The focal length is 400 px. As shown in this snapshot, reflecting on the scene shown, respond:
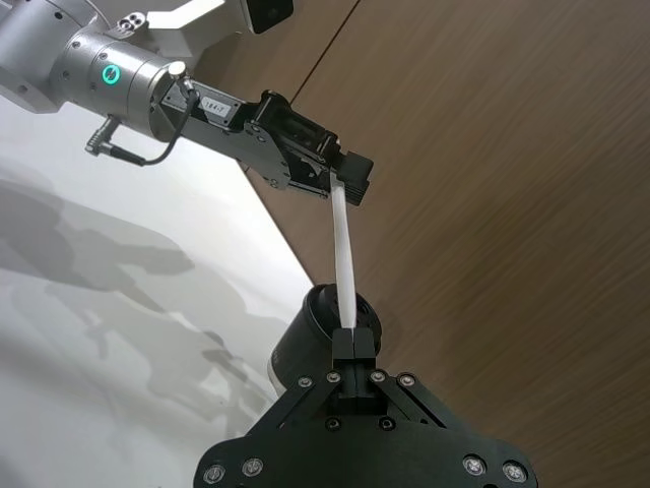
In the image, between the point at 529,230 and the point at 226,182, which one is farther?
the point at 226,182

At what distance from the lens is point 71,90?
11.31 inches

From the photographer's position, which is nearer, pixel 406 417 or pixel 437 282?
pixel 406 417

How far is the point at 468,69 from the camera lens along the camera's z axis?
0.479m

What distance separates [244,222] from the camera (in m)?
0.612

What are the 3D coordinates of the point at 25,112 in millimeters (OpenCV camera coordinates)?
(-372, -163, 489)

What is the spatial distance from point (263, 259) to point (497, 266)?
0.304 meters

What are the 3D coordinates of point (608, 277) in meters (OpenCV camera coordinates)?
(0.260, 0.030, 0.365)

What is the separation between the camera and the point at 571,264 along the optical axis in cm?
38.6

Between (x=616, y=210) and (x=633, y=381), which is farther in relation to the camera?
(x=616, y=210)

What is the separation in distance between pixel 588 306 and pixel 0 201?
56.0 centimetres

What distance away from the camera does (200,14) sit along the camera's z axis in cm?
30.8

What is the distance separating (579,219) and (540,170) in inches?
2.52

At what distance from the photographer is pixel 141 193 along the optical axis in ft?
1.659

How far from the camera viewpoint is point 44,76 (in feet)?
0.912

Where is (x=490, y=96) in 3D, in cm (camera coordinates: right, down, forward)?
(18.9, -17.1, 45.8)

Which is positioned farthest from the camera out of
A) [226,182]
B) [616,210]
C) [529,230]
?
[226,182]

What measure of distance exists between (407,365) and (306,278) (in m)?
0.199

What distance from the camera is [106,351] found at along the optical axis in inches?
12.64

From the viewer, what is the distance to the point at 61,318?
0.319 metres

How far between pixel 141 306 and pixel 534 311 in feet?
1.269

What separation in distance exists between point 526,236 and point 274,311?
0.298 meters

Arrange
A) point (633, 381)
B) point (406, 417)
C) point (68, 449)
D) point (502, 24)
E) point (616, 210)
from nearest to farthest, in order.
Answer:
point (406, 417) < point (68, 449) < point (633, 381) < point (616, 210) < point (502, 24)
